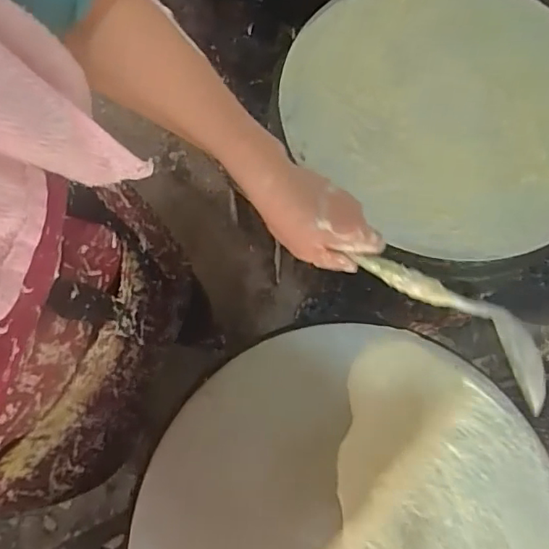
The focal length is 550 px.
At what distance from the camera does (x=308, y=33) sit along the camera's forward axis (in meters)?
0.666

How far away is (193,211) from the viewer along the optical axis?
148.9 centimetres

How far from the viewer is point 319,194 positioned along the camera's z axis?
44.7 cm

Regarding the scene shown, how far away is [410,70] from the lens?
2.115 feet

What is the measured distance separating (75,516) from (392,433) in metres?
0.992

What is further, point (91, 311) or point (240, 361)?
point (240, 361)

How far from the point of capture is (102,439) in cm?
70.3

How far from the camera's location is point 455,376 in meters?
0.551

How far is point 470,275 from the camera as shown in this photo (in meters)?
0.606

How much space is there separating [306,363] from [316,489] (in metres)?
0.111

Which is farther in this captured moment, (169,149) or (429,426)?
(169,149)

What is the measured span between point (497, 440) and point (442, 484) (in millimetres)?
71

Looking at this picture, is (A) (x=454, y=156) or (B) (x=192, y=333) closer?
(A) (x=454, y=156)

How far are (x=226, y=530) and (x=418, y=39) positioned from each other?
57.9 cm

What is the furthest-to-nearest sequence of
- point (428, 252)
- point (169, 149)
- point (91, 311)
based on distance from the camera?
point (169, 149), point (428, 252), point (91, 311)

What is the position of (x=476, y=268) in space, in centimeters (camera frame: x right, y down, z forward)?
(21.9, -0.8, 59.8)

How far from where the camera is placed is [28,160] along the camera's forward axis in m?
0.258

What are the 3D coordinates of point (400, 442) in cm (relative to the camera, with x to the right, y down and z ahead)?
(11.4, 14.9, 51.3)

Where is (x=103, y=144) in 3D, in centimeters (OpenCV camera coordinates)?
(-9.9, -7.6, 31.8)

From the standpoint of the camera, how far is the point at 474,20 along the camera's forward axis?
67.1 cm

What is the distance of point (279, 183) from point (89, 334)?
22.2 centimetres

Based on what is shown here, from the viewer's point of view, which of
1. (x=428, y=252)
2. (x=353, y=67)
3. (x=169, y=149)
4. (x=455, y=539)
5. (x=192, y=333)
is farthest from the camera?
(x=169, y=149)

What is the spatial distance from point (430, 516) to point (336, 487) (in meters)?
0.088
